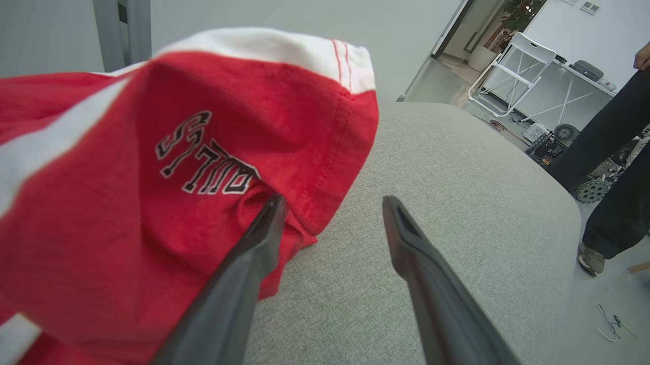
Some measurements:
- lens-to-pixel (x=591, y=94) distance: 2.28 m
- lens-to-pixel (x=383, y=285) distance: 0.20 m
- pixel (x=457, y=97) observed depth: 2.68 m
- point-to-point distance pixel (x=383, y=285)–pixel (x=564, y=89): 3.48 m
